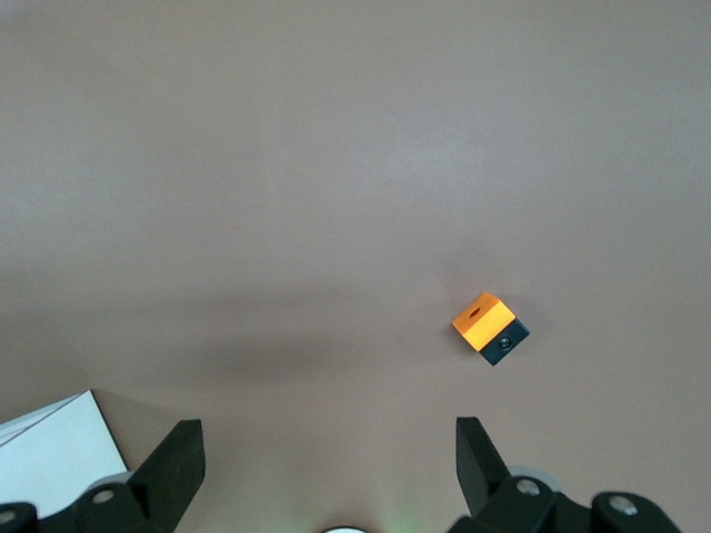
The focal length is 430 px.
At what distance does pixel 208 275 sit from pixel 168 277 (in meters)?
0.06

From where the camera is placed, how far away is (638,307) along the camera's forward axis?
665 millimetres

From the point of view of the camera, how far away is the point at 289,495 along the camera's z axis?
2.333 feet

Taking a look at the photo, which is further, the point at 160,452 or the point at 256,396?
the point at 256,396

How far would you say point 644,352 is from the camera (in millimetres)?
674

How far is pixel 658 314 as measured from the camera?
0.67m

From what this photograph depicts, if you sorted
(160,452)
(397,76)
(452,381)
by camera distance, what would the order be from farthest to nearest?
(452,381) > (397,76) > (160,452)

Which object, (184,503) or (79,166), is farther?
(79,166)

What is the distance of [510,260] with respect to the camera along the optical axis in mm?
657

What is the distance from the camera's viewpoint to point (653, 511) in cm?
9.2

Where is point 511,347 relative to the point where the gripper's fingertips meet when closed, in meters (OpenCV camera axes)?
(0.226, 0.051, 0.436)

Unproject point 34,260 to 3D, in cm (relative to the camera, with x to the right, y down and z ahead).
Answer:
(-50.0, -1.2, 65.9)

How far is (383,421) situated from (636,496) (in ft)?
2.05

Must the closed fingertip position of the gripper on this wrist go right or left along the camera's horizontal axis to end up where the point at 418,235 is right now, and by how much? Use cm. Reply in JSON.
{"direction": "right", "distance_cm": 10.2}

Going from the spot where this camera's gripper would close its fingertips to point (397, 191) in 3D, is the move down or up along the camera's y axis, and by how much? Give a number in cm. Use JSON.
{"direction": "up", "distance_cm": 17.5}

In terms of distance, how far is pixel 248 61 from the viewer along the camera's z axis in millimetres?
622

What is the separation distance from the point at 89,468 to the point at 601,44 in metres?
0.97

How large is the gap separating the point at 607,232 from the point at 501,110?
0.25m

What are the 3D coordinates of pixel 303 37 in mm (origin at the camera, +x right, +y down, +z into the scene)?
(-78, -334, 617)

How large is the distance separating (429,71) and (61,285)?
2.128ft

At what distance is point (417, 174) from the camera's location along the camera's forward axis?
641 millimetres

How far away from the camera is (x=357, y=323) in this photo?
2.202 ft

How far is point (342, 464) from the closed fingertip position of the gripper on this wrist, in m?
0.60

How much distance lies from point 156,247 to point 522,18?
2.095ft

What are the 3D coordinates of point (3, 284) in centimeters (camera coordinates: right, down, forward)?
(-55.2, 2.6, 66.4)

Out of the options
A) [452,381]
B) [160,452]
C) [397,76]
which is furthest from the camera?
[452,381]

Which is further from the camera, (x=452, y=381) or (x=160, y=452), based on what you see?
(x=452, y=381)
